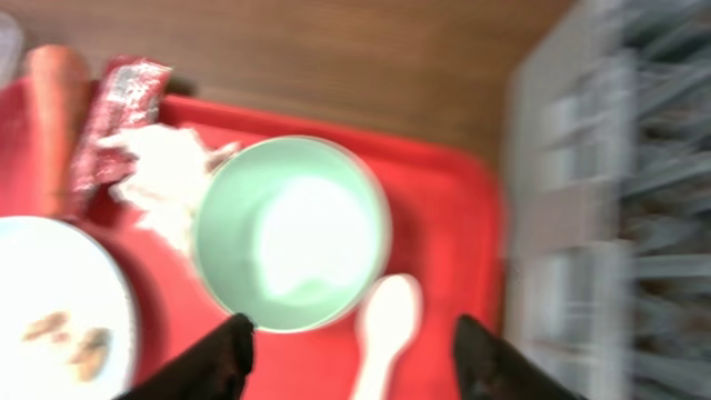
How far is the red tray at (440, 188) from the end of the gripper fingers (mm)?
approx 193 millimeters
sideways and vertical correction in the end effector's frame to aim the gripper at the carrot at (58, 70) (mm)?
It's 210 millimeters left and 49 millimeters up in the gripper's frame.
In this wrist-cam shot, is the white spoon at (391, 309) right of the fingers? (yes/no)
yes
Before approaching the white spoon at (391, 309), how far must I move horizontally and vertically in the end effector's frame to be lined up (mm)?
Shift 26 millimeters right and 97 millimeters down.
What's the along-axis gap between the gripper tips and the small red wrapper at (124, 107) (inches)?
7.8 inches.
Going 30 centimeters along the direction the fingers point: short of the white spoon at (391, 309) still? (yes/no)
no
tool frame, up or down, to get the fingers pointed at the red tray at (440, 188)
Go down.
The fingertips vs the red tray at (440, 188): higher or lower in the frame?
In the frame, the fingertips appear lower than the red tray at (440, 188).
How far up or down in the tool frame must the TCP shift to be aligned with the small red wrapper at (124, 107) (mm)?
It's 22 millimeters up in the gripper's frame.
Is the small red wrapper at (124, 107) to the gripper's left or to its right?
It's left for the small red wrapper at (124, 107).
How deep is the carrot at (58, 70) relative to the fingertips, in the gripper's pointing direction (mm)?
194 millimeters from the fingertips.
